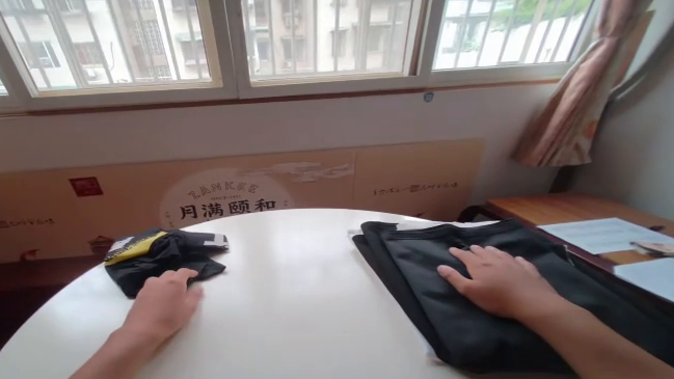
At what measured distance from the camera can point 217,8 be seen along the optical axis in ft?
3.808

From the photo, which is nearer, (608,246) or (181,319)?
(181,319)

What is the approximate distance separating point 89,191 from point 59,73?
0.756 m

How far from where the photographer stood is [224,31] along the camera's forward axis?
1177 mm

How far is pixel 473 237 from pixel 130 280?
21.55 inches

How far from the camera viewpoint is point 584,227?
4.327 ft

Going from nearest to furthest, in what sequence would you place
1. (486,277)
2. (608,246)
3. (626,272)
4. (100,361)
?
(100,361)
(486,277)
(626,272)
(608,246)

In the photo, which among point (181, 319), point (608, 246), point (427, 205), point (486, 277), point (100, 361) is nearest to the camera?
point (100, 361)

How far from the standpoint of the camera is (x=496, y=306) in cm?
38.0

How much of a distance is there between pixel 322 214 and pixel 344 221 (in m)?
0.068

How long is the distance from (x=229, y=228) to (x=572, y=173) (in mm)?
1849

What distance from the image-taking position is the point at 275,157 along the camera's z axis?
4.567ft

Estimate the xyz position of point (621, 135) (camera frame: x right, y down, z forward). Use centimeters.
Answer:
(119.8, -28.1, 178.8)

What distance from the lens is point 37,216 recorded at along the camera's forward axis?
3.840ft

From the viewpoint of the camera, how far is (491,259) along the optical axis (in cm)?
46.4

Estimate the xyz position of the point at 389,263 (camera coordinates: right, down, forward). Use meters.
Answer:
(0.074, 0.150, 0.499)

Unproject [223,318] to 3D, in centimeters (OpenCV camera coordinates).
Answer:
(-15.8, 24.0, 41.3)

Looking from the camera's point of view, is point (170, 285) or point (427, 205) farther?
point (427, 205)

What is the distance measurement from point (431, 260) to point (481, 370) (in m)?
0.199

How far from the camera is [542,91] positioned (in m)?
1.683

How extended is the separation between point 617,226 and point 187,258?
4.569 feet

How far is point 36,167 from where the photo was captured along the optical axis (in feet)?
3.622

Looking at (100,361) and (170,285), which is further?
(170,285)
